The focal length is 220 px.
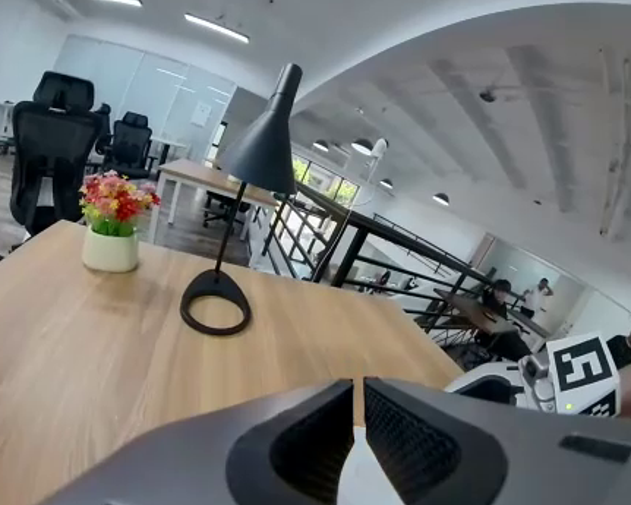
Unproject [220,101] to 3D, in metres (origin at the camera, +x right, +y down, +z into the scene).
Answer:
(-2.082, -3.142, 4.126)

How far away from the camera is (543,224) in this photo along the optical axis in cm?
358.0

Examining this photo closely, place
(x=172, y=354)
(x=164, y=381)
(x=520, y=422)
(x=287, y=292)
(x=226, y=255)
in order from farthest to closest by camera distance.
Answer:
(x=226, y=255), (x=287, y=292), (x=172, y=354), (x=164, y=381), (x=520, y=422)

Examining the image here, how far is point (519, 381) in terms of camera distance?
154 millimetres

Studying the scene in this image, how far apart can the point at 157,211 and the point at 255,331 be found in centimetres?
169.4

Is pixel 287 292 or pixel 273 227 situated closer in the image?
pixel 287 292

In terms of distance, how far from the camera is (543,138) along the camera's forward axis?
2.03 metres

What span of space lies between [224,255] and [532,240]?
6.30 meters

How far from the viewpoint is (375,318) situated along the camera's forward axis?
691 mm

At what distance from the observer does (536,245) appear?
370.2cm

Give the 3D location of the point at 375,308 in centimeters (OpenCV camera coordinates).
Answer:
(21.6, 20.4, 76.5)

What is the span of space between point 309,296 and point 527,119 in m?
3.82

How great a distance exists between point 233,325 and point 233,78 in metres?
5.37

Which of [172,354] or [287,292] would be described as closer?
[172,354]

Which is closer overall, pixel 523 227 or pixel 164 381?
pixel 164 381

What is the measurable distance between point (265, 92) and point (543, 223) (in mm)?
7089

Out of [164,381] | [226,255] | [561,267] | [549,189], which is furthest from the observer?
[561,267]

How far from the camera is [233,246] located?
8.562 feet

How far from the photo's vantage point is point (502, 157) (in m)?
3.20

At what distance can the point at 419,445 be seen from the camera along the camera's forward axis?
0.178ft

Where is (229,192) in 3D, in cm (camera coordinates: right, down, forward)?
(-69.1, -47.6, 172.8)

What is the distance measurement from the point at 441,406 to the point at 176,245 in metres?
2.50

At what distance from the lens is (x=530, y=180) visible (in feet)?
10.35
